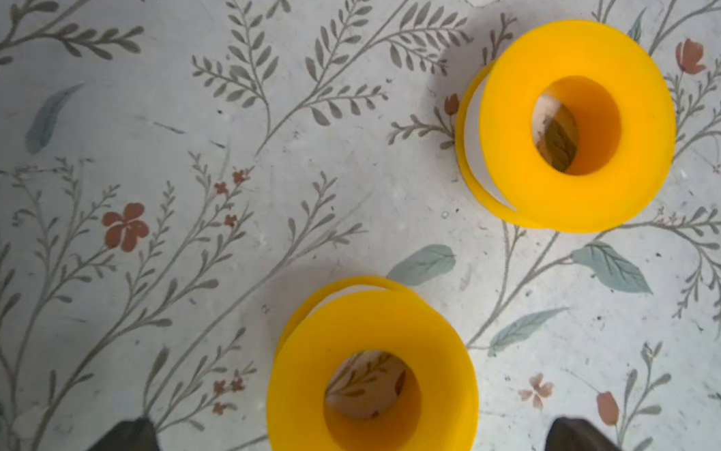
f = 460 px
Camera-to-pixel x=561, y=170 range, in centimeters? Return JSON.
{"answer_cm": 15}
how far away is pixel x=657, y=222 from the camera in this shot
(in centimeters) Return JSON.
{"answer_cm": 16}
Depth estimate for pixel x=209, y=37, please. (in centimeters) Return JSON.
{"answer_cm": 14}
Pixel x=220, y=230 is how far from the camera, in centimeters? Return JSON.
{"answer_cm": 14}
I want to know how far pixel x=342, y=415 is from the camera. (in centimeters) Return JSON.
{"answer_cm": 15}
